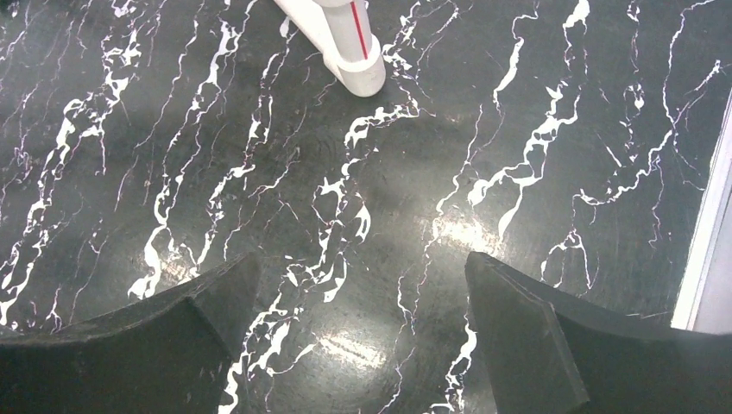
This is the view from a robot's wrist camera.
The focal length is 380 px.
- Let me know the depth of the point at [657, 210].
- Around 0.254 m.
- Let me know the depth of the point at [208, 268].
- Around 0.306 m.
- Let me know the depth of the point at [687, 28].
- Around 0.272 m.
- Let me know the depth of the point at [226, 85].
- Around 0.335 m.
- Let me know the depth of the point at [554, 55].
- Around 0.286 m.
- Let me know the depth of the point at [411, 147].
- Around 0.294 m.
